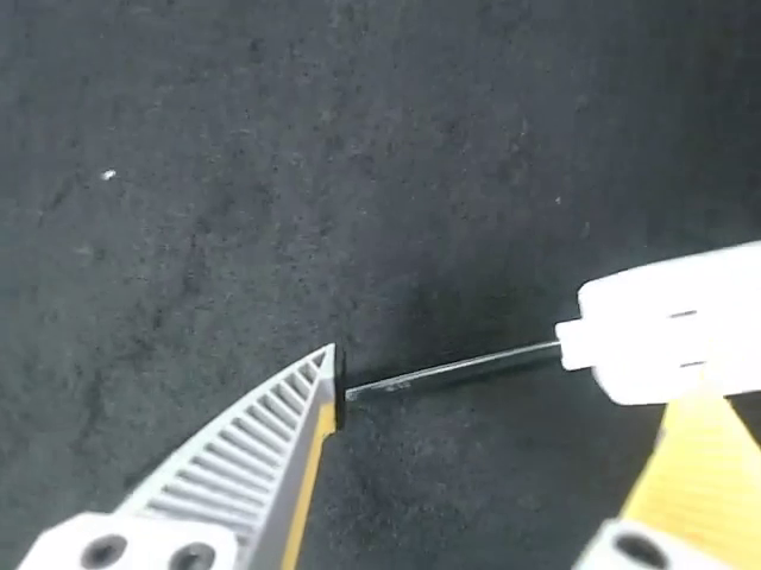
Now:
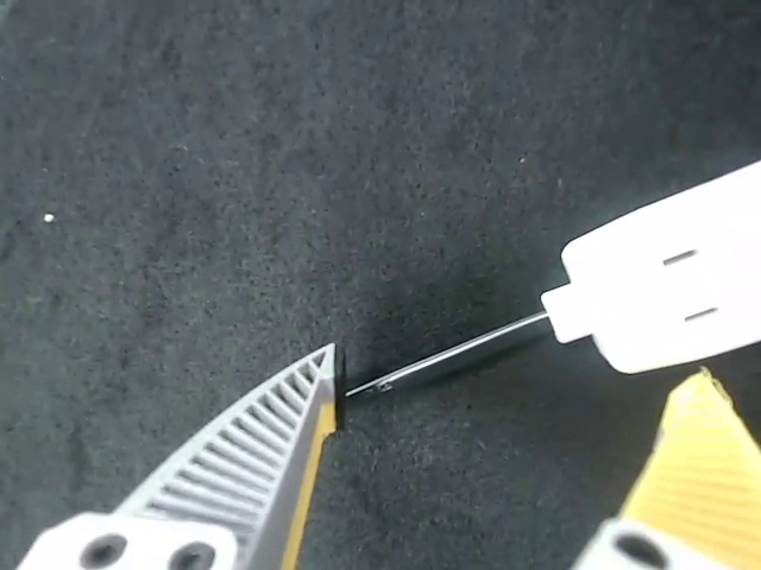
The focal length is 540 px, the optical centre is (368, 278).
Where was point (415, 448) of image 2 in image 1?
[417, 440]
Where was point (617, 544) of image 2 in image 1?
on the gripper
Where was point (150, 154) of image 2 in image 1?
[219, 133]
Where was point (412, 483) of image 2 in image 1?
[406, 473]
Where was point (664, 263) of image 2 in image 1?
[670, 317]
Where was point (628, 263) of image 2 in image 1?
[639, 306]
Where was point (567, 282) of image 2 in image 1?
[580, 317]
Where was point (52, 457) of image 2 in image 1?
[66, 401]
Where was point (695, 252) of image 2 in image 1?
[696, 312]
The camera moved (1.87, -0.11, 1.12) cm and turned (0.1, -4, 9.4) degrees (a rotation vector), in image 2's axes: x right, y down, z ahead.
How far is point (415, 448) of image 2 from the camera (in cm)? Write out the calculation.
Same point in image 1: (417, 440)
Lens distortion: small
Corrected for the turn = (417, 440) rotated by (-0.1, 4, -9.4) degrees = (481, 429)
Shift in x = 481 − 415 = 66 px
Pixels from centre = 481 − 368 = 113 px
Depth = (focal length × move right − pixels from centre × move ahead) / shift = (540 × 1.87 − 113 × 1.12) / 66 = (1009.8 − 126.56) / 66 = 883.24 / 66 = 13.4 cm
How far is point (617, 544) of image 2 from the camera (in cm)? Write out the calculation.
Same point in image 1: it moves with the camera, so can't triangulate
Depth by eye ≈ 7.1 cm
